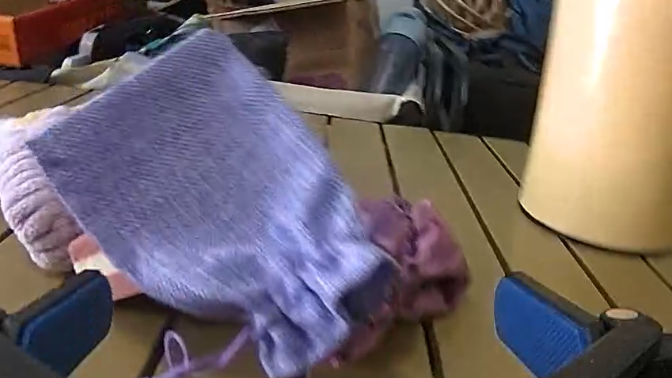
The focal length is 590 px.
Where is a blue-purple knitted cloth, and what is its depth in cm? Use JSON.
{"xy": [200, 182], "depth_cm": 22.6}
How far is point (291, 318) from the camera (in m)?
0.194
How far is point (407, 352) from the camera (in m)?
0.250
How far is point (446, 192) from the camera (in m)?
0.466
